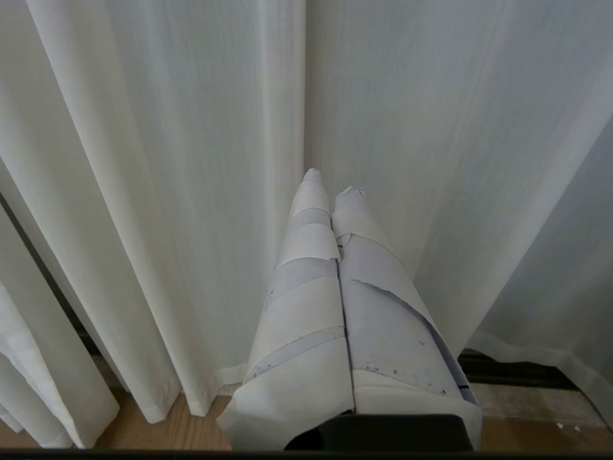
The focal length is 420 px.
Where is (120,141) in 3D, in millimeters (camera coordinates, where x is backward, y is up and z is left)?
(-528, 114, 239)

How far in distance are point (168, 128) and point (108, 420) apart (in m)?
0.725

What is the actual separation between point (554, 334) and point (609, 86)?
2.158ft

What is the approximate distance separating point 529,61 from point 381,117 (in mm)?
171

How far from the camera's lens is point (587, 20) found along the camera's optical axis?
1.385 feet

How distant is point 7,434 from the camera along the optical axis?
0.897 metres

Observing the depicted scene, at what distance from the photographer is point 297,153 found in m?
0.513

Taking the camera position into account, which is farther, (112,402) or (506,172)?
(112,402)

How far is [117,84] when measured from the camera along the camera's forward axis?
0.490m

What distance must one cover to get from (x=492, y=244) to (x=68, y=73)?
61.3cm

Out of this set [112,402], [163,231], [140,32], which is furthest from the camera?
[112,402]

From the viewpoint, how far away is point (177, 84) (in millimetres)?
509

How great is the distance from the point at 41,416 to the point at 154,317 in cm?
33.0

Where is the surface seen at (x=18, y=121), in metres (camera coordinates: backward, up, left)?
(-0.478, 0.127, 0.338)

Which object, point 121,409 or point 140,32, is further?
point 121,409

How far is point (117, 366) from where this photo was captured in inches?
30.75

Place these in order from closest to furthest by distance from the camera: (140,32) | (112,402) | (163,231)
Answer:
(140,32) < (163,231) < (112,402)

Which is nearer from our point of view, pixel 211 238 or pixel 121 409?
pixel 211 238

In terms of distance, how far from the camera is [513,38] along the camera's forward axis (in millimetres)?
429

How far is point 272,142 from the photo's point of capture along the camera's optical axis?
51.5 centimetres

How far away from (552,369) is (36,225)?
1119mm

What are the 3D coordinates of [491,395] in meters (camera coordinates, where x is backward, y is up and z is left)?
(-0.962, -0.382, -0.427)

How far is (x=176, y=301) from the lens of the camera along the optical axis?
2.449 ft
